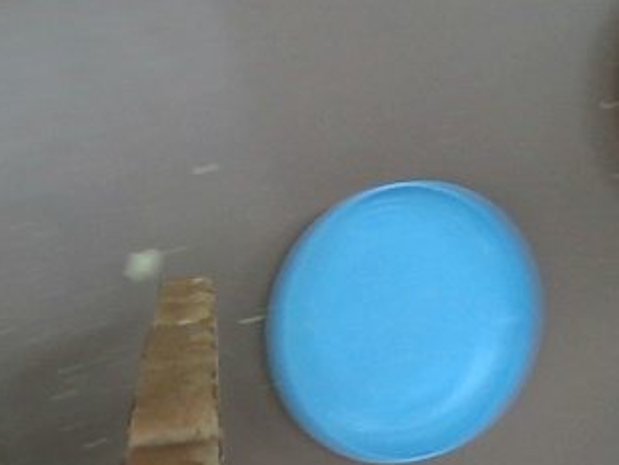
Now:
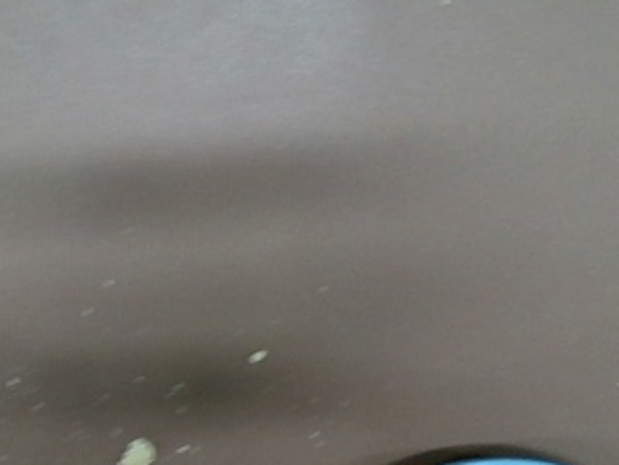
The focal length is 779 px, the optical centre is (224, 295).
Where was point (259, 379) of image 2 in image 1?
[211, 184]
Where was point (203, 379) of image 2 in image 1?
[172, 196]
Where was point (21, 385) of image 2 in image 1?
[47, 234]
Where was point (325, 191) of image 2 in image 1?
[215, 45]
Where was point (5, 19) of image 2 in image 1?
out of view
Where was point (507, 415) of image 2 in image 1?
[377, 170]
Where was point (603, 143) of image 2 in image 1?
out of view
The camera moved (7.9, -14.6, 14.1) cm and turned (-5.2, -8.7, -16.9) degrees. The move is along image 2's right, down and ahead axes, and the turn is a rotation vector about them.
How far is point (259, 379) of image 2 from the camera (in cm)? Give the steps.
In image 1: (211, 184)
Lens distortion: small
With the camera's turn undone = (211, 184) rotated by (5.2, 8.7, 16.9) degrees = (374, 129)
Disparity in y = 129 - 379 = -250 px
Pixels from centre = 129 - 295 = -166 px
Depth = (focal length × move down - pixels from centre × move ahead) / disparity = (779 × (-14.6) - (-166) × 14.1) / (-250) = (-11373.4 - (-2340.6)) / (-250) = -9032.8 / (-250) = 36.1 cm
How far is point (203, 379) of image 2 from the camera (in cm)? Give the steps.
In image 1: (172, 196)
Lens distortion: small
With the camera's turn undone = (172, 196) rotated by (5.2, 8.7, 16.9) degrees = (331, 130)
Disparity in y = 130 - 379 = -249 px
Pixels from centre = 130 - 295 = -165 px
Depth = (focal length × move down - pixels from centre × move ahead) / disparity = (779 × (-14.6) - (-165) × 14.1) / (-249) = (-11373.4 - (-2326.5)) / (-249) = -9046.9 / (-249) = 36.3 cm
